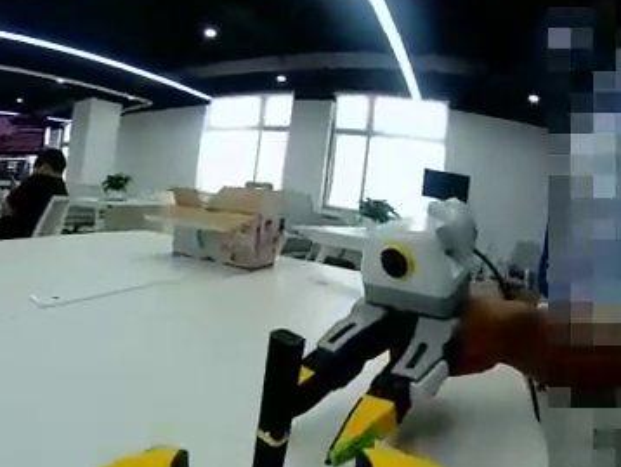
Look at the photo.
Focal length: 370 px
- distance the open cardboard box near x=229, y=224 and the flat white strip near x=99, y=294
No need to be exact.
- Roughly 1ft in a straight line.
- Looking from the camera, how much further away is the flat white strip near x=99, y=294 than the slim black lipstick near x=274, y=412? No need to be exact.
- The flat white strip near x=99, y=294 sits 1ft further back.
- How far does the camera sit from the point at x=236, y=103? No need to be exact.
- Estimated at 19ft.
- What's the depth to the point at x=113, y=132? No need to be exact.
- I'd say 18ft.
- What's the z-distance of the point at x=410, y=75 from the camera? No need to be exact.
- About 12ft from the camera.
